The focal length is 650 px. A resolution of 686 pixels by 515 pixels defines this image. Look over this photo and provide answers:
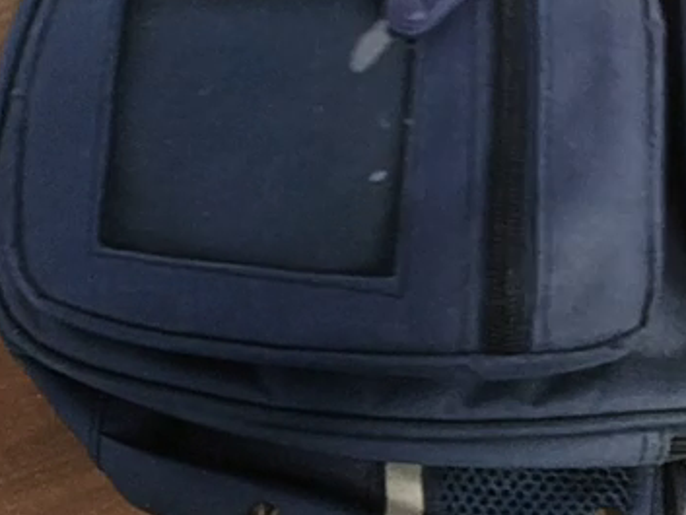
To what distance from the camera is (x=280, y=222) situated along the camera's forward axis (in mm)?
155

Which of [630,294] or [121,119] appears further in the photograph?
[121,119]

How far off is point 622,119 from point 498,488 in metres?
0.10

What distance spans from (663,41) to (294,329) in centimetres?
11.8

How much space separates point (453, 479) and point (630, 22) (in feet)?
0.43

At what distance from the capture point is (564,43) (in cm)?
15.1

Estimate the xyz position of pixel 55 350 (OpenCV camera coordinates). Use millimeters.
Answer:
(-77, 26, 164)

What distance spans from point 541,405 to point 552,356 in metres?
0.02

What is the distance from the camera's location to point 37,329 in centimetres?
16.4

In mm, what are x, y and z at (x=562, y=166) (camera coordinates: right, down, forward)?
(52, -21, 147)

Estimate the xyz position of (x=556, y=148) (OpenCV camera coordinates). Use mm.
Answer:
(51, -26, 148)

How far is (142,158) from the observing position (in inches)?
6.35

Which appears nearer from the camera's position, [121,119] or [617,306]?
[617,306]

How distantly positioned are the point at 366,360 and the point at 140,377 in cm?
5.9

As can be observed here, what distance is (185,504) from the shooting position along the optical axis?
0.578ft

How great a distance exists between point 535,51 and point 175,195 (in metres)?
0.10

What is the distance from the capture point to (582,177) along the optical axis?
146 mm

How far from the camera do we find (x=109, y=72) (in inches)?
6.40

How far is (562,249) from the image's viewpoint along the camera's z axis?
5.70 inches

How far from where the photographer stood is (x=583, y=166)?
0.480 ft
